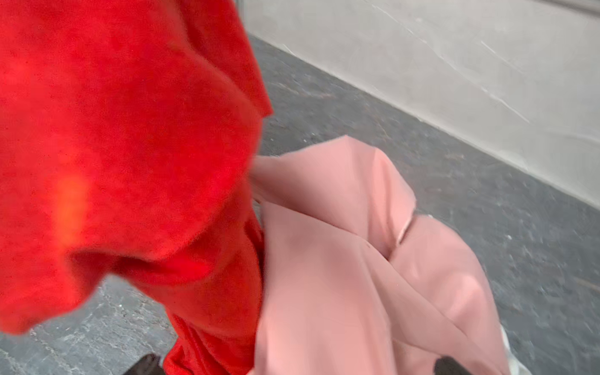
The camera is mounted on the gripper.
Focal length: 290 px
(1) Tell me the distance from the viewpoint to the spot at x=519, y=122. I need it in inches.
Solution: Estimated at 19.8 in.
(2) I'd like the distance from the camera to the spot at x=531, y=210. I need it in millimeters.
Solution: Close to 441 mm.
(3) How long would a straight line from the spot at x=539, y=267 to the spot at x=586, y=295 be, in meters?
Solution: About 0.054 m.
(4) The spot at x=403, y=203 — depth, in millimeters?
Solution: 265 mm or so.
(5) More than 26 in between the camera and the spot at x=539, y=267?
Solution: no
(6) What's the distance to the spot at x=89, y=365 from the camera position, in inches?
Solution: Its depth is about 10.2 in.
